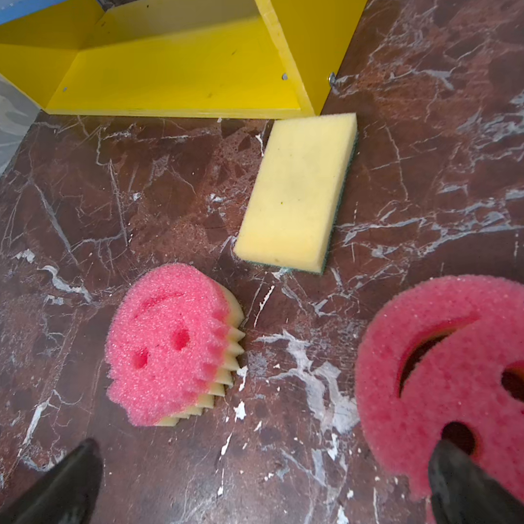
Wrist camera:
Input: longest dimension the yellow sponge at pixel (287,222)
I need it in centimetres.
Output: 11.5 centimetres.
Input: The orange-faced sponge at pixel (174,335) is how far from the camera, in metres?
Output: The camera is 0.227 metres from the orange-faced sponge at pixel (174,335).
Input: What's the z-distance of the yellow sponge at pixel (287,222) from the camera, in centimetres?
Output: That's 23.5 centimetres.
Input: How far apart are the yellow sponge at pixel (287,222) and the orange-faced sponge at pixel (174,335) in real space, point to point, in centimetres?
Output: Somewhere around 10.9 centimetres.
